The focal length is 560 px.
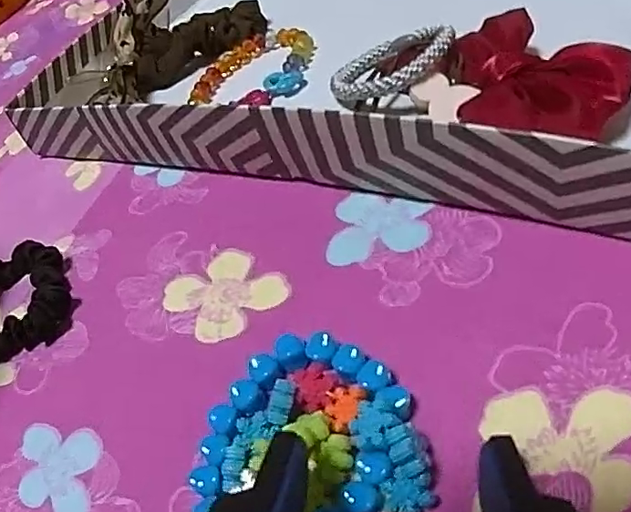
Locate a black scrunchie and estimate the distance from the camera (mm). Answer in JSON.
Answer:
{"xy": [9, 312], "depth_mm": 218}

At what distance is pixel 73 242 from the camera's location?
0.766ft

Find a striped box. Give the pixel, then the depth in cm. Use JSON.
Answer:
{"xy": [376, 155], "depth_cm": 17.9}

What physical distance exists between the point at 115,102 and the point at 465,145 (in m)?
0.202

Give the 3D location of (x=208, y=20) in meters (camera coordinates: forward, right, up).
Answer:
(0.308, -0.066, 0.140)

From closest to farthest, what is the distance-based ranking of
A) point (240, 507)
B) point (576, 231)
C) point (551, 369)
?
1. point (240, 507)
2. point (551, 369)
3. point (576, 231)

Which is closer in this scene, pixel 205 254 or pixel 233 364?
pixel 233 364

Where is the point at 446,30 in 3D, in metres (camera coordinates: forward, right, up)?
(0.210, 0.051, 0.093)

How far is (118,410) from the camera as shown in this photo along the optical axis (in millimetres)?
168

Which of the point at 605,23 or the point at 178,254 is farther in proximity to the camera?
the point at 605,23

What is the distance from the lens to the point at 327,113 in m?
0.173

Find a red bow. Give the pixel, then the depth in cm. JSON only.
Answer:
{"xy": [549, 75], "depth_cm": 18.2}

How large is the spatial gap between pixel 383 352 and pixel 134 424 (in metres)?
0.081

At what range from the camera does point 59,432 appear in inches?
6.68

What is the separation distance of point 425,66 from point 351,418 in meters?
0.136

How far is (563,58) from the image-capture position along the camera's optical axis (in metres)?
0.185

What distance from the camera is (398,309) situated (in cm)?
16.4

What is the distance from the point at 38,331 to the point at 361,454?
138 mm

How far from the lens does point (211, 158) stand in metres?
0.223

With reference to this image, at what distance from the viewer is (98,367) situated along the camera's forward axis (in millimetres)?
183
